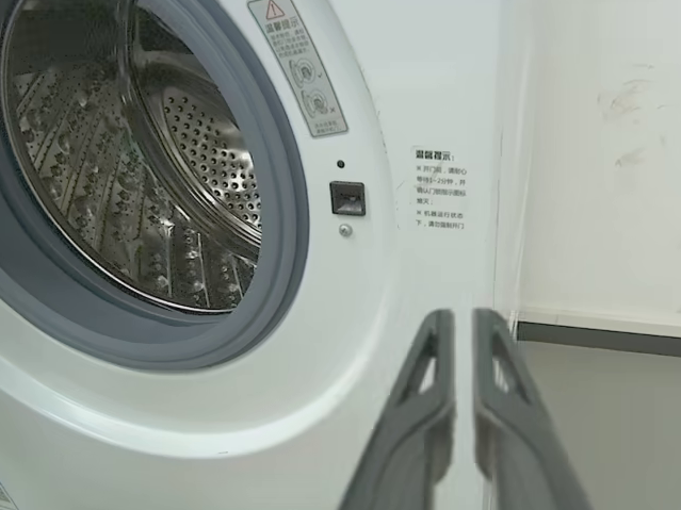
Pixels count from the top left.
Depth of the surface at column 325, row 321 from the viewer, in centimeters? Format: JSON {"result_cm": 40.3}
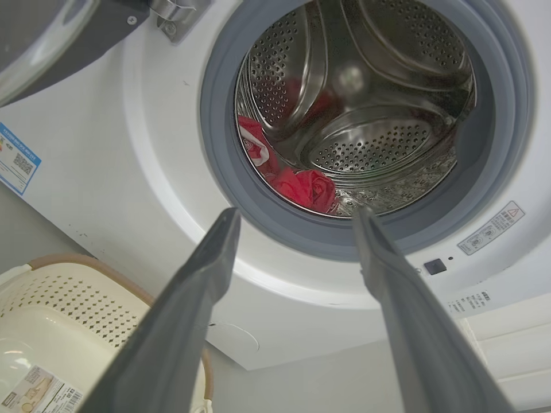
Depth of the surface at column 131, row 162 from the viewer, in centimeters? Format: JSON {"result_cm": 36.6}
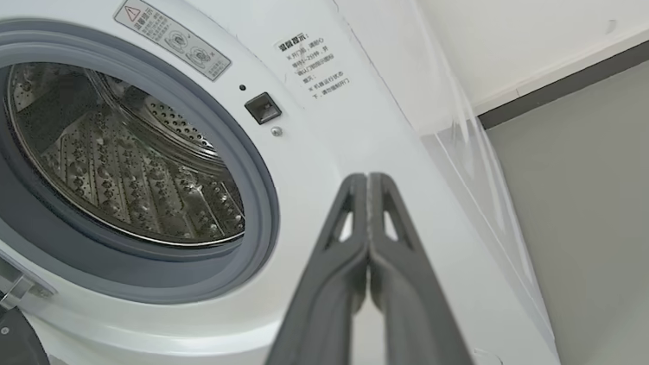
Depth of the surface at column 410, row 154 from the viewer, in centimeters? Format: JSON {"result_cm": 32.5}
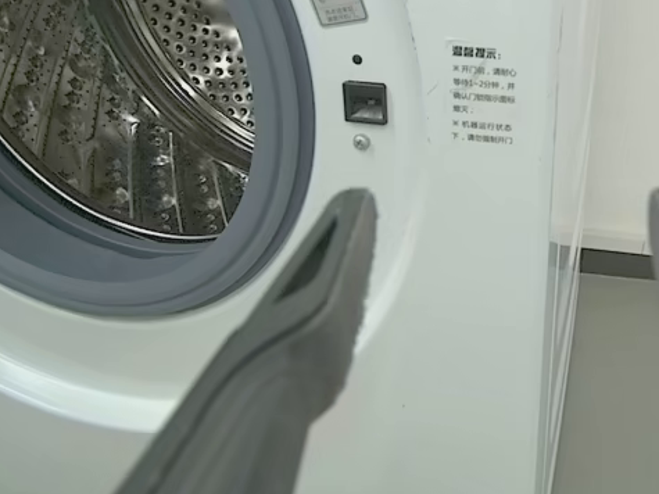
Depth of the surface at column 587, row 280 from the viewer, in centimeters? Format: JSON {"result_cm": 98.9}
